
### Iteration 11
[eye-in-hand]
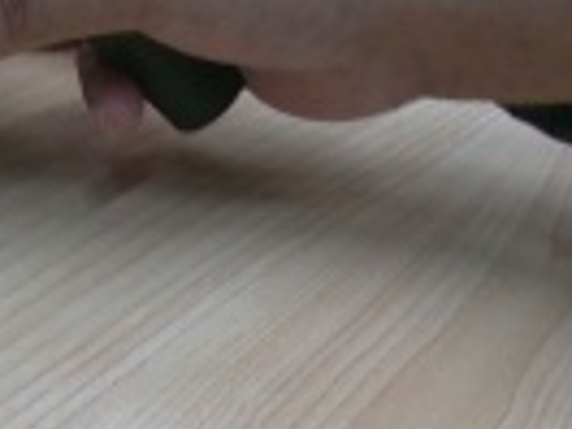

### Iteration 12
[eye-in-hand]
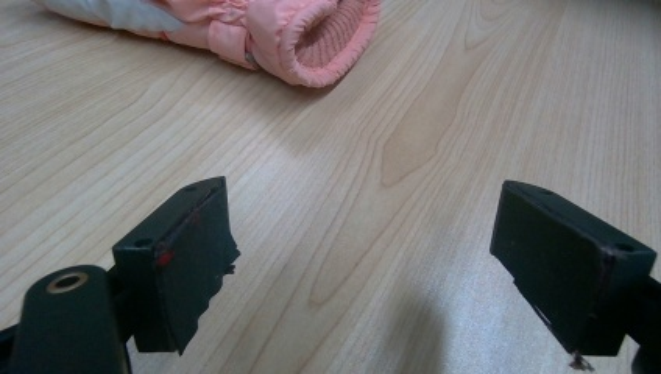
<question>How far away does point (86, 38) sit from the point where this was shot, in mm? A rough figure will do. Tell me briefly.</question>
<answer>Looking through the camera, point (86, 38) is about 196mm away.</answer>
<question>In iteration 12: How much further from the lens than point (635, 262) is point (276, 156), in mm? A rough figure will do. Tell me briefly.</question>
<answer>The extra depth of point (276, 156) over point (635, 262) is 91mm.</answer>
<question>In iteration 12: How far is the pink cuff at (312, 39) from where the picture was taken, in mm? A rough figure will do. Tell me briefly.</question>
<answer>The scene depth at the pink cuff at (312, 39) is 164mm.</answer>
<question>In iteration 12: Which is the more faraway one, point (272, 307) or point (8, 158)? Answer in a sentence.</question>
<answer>As for point (272, 307) and point (8, 158), the farther away is point (8, 158).</answer>
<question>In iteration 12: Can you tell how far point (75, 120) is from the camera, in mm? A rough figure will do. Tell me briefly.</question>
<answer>The z-distance from the camera to point (75, 120) is 156mm.</answer>
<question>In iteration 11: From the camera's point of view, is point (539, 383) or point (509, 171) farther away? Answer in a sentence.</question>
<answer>When point (509, 171) and point (539, 383) are compared by camera distance, the farther is point (509, 171).</answer>
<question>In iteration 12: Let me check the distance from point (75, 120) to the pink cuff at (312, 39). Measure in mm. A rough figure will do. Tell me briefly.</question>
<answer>From point (75, 120) to the pink cuff at (312, 39) it is 118mm.</answer>
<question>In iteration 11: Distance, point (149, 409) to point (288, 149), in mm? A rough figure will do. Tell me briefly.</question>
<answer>The 3D distance between point (149, 409) and point (288, 149) comes to 118mm.</answer>
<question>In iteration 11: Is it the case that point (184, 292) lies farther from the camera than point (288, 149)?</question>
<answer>no</answer>
